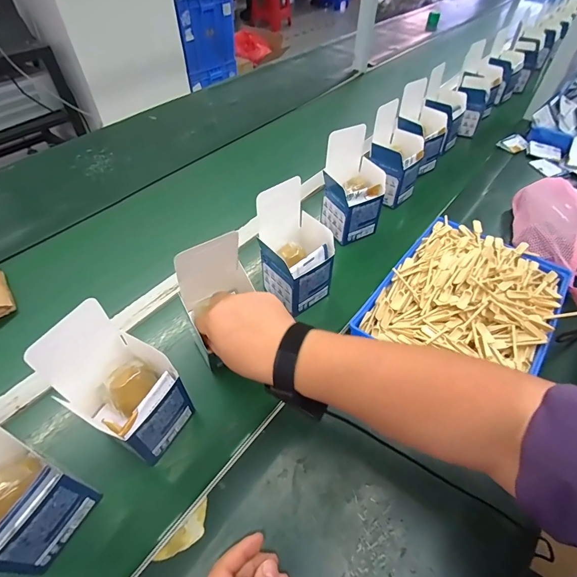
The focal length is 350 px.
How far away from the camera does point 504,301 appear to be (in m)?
0.509

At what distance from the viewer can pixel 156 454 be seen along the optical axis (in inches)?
16.23

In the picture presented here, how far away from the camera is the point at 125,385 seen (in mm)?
390

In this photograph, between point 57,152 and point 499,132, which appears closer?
point 57,152

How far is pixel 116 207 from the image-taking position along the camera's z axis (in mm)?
951

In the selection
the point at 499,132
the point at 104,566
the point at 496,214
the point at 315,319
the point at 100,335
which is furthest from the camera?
the point at 499,132

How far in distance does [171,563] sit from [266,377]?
0.217 metres

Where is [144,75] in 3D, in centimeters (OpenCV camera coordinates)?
(-80.7, -119.5, 200.0)

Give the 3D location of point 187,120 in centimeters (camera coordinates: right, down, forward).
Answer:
(-29.1, -48.8, 103.1)

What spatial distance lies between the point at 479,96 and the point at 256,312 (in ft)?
2.943

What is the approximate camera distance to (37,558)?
13.44 inches

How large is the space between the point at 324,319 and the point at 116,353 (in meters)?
0.340

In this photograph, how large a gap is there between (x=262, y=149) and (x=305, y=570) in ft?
4.116

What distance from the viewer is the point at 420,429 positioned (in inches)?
12.12

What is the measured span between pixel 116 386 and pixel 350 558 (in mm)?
305

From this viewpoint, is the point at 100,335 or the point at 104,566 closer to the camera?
the point at 100,335

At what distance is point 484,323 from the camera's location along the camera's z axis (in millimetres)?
506

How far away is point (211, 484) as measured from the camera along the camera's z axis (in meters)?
0.402

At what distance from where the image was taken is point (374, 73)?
123.6 centimetres

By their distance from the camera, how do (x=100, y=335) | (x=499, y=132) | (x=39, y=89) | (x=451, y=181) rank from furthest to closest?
1. (x=39, y=89)
2. (x=499, y=132)
3. (x=451, y=181)
4. (x=100, y=335)

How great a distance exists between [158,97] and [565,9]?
201.4cm

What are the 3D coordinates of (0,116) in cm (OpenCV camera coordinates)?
(-132.1, -79.1, 164.7)

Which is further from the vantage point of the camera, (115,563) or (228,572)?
(115,563)
